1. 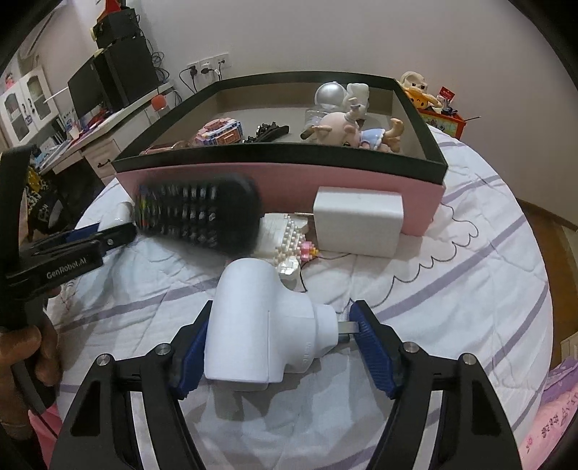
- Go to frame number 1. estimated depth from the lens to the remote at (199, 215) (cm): 12.3
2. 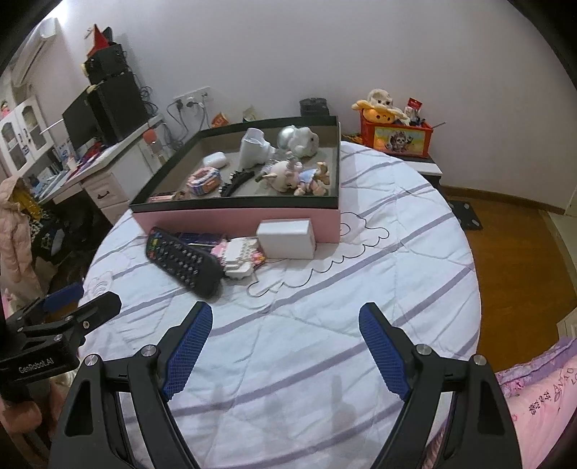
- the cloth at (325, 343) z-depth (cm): 16.4
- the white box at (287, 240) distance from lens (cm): 20.4
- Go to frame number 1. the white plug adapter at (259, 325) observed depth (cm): 7.7
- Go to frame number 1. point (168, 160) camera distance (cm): 14.0
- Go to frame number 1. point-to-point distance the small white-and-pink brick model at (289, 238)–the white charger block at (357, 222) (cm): 3.9
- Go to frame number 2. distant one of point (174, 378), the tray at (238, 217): tray at (238, 217)
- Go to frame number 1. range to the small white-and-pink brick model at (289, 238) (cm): 12.4
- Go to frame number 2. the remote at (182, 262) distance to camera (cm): 22.0
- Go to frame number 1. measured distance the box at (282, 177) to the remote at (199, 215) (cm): 5.4
